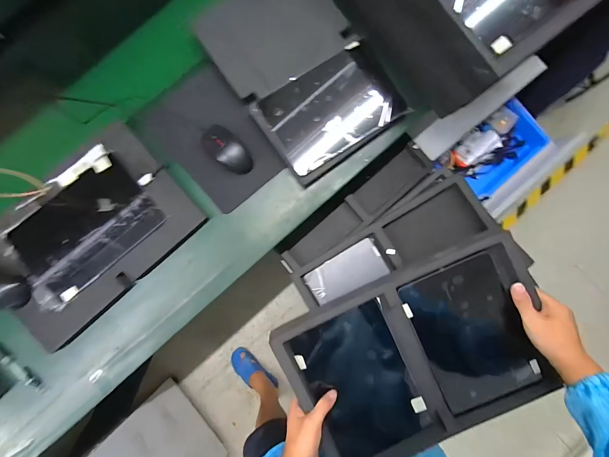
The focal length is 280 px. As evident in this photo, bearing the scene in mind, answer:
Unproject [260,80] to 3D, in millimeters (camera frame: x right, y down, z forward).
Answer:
(-87, -290, 551)

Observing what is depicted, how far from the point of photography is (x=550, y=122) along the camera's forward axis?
1.138 m

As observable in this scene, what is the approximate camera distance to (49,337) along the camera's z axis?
52.7cm

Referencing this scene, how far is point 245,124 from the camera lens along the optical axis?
57.1cm

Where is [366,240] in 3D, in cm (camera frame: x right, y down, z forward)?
(13.6, 2.6, 61.8)

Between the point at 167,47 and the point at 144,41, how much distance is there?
0.046 metres

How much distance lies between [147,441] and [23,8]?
50.02 inches

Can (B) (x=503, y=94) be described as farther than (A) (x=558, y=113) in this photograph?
No

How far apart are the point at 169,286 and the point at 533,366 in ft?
2.233

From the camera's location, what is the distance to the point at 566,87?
1.027 metres

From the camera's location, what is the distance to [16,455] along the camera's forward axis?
20.94 inches

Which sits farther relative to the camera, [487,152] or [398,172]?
[487,152]

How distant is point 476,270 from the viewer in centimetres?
47.2

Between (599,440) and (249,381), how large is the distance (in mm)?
1090

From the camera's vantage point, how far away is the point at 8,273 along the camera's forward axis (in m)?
0.519

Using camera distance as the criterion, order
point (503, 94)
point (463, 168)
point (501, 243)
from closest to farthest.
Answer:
point (501, 243) → point (503, 94) → point (463, 168)

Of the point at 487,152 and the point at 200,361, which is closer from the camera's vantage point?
the point at 487,152

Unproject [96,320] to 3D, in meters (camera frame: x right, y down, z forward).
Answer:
(-0.395, 0.175, 0.535)

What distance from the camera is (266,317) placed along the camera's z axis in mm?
1260

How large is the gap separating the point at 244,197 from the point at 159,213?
163 millimetres

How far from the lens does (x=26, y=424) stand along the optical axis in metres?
0.544

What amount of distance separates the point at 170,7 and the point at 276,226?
53.3 cm

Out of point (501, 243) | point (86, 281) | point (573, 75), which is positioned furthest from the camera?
point (573, 75)
